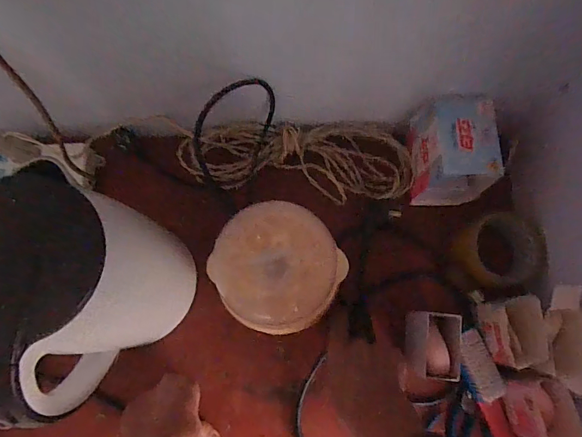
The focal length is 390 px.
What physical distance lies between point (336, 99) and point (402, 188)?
15.7 cm

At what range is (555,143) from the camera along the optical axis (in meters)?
0.418

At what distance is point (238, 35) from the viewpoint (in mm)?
519

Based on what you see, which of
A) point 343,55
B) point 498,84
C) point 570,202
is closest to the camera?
point 570,202

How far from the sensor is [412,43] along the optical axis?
1.619ft

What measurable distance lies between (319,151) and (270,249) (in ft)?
0.581

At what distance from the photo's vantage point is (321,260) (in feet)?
1.409

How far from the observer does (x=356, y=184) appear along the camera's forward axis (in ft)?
1.696

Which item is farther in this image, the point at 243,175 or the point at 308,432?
the point at 243,175

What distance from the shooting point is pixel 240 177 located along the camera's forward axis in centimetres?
53.3

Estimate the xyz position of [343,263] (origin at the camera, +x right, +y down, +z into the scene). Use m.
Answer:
(0.060, 0.051, 0.439)

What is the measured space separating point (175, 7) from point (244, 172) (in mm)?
215

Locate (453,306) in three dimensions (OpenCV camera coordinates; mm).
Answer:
(201, 109, 469)

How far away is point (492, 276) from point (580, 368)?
0.126 metres

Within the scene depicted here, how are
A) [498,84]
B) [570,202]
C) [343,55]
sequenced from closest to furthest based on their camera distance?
[570,202] < [498,84] < [343,55]

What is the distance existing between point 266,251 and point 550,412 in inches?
13.85

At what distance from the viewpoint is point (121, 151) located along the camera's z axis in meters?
0.546

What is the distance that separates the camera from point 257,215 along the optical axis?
41.3 cm

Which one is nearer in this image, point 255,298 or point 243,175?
point 255,298

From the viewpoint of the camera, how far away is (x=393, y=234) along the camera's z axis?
1.625ft

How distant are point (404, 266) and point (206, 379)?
0.928 feet

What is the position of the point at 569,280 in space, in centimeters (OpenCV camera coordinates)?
(30.4, 6.8, 40.9)

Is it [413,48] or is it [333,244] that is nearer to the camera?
[333,244]
